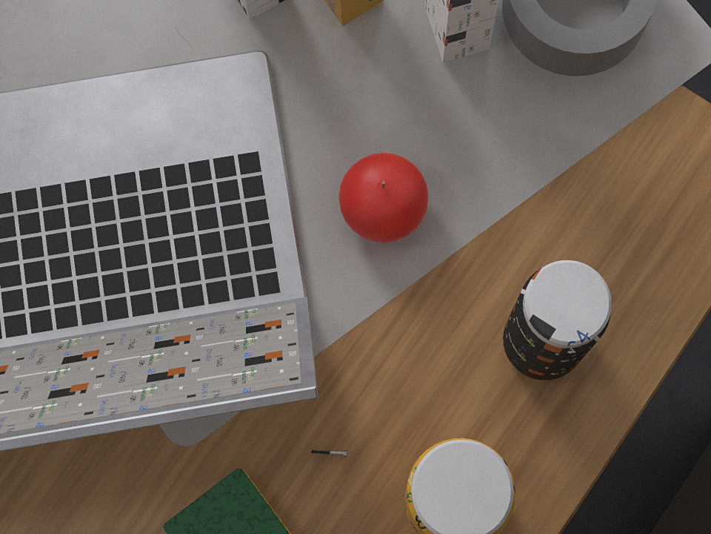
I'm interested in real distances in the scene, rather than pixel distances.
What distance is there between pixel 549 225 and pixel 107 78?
1.176ft

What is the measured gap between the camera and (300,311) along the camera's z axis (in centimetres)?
101.6

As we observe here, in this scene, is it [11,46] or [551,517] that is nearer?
[551,517]

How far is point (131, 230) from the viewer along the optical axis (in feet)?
3.480

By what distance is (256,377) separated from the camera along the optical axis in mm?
900

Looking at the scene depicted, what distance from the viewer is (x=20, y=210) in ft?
3.497

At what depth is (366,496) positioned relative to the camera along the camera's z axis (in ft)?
3.370

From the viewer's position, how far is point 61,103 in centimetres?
108.5

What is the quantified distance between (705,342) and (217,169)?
96.4 centimetres

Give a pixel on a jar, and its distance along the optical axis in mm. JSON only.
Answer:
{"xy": [460, 489], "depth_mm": 901}

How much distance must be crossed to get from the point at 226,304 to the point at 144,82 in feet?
0.613

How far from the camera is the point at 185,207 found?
3.491 ft

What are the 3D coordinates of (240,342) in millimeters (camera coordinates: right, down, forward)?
(-79, 52, 971)

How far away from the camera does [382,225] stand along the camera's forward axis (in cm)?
101.9

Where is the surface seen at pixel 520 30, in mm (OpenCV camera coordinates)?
(125, -179, 1067)

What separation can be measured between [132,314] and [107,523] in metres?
0.154
